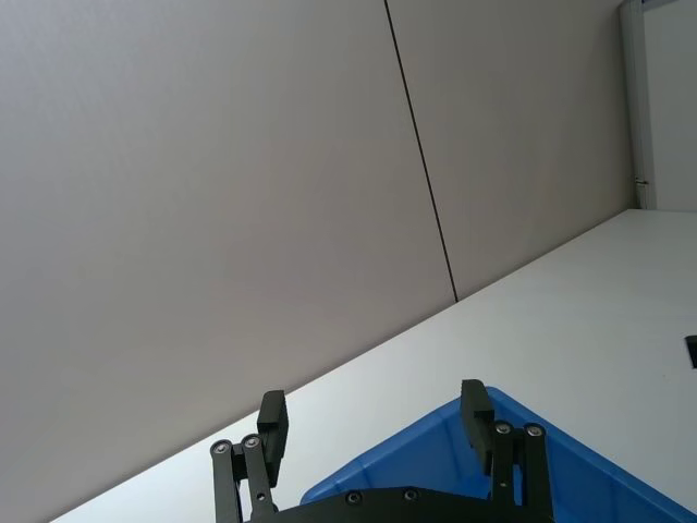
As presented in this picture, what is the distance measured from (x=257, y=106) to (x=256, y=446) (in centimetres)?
40.9

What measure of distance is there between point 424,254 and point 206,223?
29.7 cm

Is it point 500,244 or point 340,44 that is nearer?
point 340,44

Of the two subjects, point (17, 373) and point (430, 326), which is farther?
point (430, 326)

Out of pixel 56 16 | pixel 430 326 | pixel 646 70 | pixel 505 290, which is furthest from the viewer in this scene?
pixel 646 70

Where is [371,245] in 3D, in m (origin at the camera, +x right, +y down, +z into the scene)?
(0.028, -0.012, 0.564)

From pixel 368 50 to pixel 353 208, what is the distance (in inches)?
7.64

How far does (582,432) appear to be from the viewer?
0.36 metres

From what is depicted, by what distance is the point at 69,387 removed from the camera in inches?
16.56

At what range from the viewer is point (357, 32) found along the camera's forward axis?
51.5 centimetres

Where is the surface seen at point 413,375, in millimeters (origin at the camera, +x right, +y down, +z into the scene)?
(74, 141, 502)

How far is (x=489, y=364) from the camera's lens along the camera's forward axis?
19.01 inches

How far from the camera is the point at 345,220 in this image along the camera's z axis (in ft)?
1.77

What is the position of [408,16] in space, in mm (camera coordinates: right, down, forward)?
(74, -302, 542)

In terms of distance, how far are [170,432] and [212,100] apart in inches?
14.36

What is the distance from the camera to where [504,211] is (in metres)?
0.67

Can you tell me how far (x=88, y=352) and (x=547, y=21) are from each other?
2.463 feet

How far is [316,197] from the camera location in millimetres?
519

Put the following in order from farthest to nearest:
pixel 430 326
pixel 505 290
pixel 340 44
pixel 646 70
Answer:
pixel 646 70 > pixel 505 290 > pixel 430 326 > pixel 340 44

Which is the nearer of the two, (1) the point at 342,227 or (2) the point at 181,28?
(2) the point at 181,28

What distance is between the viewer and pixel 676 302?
496mm

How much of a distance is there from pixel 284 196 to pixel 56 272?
0.791 ft

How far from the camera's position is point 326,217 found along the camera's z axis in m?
0.53
